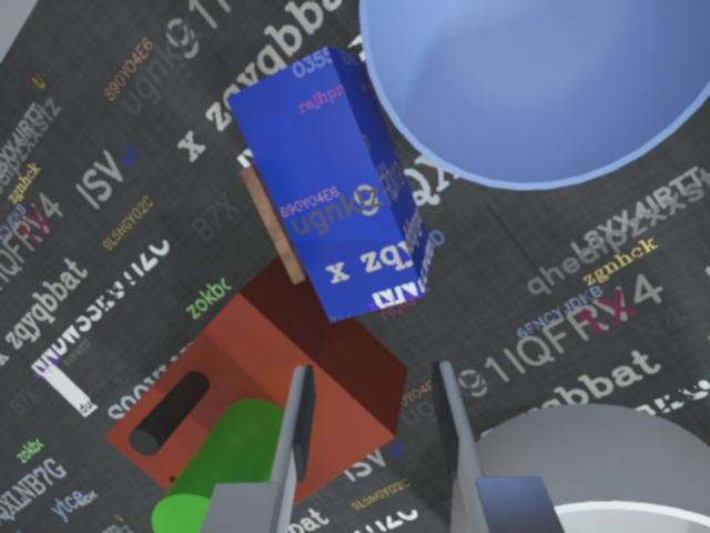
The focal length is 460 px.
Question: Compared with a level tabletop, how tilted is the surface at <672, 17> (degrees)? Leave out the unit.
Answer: 45

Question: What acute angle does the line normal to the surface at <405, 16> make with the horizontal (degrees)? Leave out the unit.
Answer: 42

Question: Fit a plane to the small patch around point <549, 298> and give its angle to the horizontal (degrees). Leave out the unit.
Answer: 0

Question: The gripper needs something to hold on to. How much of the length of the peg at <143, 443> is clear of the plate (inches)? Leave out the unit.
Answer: 2

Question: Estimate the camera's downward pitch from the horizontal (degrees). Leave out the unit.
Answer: 65

